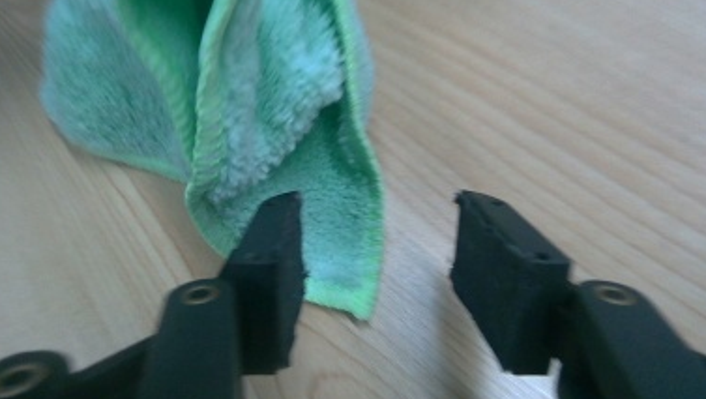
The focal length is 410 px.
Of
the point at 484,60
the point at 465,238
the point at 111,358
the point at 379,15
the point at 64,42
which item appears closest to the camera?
the point at 111,358

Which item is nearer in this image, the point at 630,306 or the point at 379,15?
the point at 630,306

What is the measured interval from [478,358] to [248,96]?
0.319 ft

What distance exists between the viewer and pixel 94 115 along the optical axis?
0.494ft

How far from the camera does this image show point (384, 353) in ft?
0.362

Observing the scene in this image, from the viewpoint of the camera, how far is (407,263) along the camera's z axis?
4.88 inches

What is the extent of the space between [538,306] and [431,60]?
0.128 meters

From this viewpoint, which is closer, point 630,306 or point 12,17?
point 630,306

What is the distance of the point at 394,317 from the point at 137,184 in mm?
105

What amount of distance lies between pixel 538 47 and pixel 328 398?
159 mm

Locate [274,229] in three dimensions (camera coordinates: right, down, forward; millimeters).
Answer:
(-16, 6, 81)

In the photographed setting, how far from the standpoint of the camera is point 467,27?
0.602ft

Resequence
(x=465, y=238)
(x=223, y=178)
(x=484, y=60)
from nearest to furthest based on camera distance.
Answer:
(x=465, y=238) → (x=223, y=178) → (x=484, y=60)

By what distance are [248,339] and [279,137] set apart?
0.204ft

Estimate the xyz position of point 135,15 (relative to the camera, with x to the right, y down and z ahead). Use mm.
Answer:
(-54, -45, 99)

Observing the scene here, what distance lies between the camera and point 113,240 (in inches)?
5.35

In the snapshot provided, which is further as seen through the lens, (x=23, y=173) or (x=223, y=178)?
(x=23, y=173)

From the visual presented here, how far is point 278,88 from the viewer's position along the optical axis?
12.4cm

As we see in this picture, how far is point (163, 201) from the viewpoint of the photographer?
0.143 m

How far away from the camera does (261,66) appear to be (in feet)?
0.418

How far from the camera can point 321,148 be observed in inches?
5.17

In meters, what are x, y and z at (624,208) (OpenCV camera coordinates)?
(0.085, 0.003, 0.129)
